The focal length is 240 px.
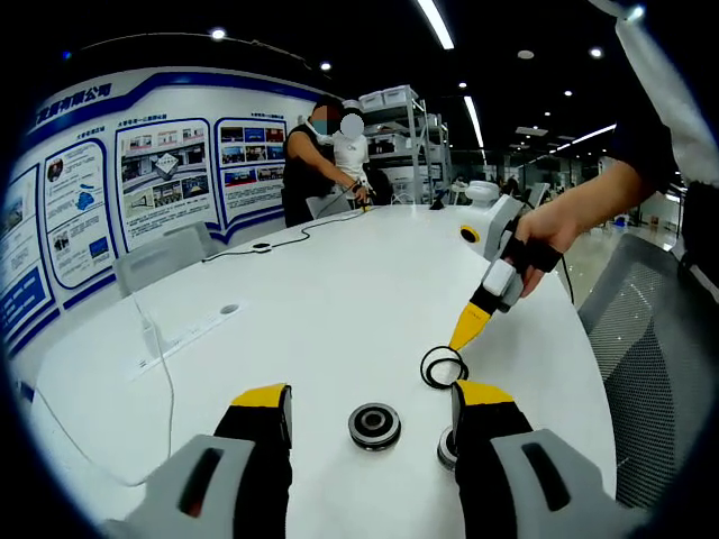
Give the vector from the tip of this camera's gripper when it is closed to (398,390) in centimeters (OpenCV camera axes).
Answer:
(2.7, 5.7, 10.4)

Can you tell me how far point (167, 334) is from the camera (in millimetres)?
325

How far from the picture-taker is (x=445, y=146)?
3202 millimetres

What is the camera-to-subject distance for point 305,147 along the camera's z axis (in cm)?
117.1

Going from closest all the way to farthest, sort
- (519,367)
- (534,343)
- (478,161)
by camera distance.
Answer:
(519,367)
(534,343)
(478,161)

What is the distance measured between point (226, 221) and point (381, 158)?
1653mm

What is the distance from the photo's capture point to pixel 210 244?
1.58 m

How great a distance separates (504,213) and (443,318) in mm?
172

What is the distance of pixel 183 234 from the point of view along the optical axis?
2.465 ft

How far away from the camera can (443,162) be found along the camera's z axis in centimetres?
312.9

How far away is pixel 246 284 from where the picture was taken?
524 mm

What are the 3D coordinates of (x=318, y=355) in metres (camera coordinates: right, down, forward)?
(-0.061, 0.099, 0.281)

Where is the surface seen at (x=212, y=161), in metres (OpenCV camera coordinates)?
(-1.388, -1.030, 1.623)

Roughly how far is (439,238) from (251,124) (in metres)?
2.29

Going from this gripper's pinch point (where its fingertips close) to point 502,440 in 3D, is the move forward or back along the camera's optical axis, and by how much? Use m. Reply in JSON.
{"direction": "back", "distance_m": 0.062}

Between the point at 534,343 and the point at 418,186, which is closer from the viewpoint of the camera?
the point at 534,343

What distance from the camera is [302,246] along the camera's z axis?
79.6 centimetres

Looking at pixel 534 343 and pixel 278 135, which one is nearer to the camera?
pixel 534 343

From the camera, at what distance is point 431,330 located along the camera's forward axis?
1.001 feet

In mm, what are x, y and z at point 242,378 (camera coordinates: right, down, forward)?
(-152, 125, 240)

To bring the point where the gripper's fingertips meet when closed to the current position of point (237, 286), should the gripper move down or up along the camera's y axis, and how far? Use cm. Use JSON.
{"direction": "up", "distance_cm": 3.2}

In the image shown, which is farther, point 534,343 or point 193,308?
point 193,308

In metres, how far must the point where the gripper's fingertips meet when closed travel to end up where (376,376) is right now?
0.13

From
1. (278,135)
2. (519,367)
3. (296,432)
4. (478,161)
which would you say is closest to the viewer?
(296,432)

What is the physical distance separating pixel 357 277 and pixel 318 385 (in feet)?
0.95

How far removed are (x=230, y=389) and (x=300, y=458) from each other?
13.0cm

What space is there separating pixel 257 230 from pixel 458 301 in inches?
92.55
